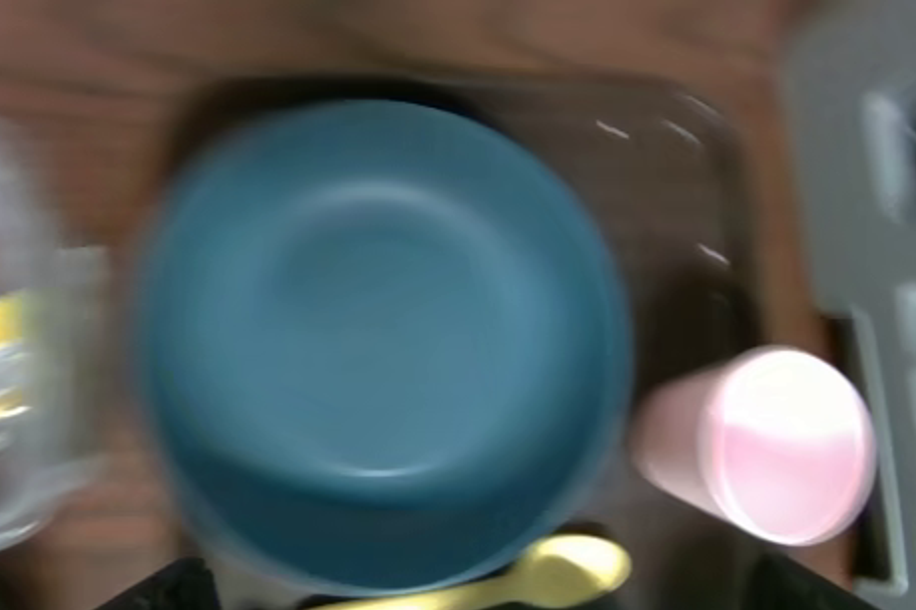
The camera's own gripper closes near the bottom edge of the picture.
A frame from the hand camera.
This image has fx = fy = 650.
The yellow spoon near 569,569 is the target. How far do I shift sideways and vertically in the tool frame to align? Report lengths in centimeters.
4.6 centimeters to the right, 15.5 centimeters down

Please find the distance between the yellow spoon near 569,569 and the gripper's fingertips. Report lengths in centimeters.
23.1 centimeters

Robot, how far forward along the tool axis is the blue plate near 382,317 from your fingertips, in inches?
8.5 inches

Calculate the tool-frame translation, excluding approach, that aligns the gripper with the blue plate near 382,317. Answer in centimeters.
4.3 centimeters to the left, 4.6 centimeters down

